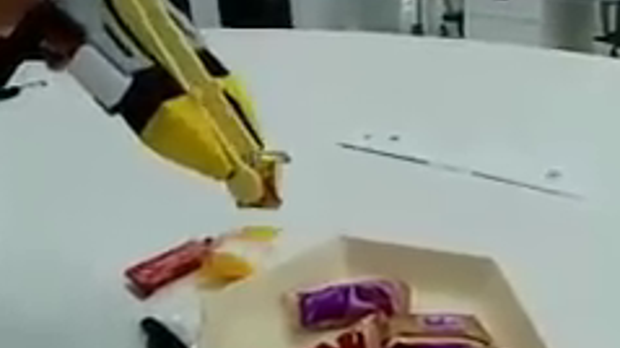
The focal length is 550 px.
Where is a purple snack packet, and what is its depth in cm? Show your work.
Pixel: (335, 305)
Edges: (296, 312), (408, 293)
Span in pixels = √((408 − 296)² + (312 − 293)²) = 114 px
Real span ≈ 7.5 cm
Distance from the camera = focal length × real span / span in pixels = 550 × 7.5 / 114 = 36.2 cm
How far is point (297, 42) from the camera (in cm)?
127.4
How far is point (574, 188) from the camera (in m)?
0.510
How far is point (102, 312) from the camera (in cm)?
39.5
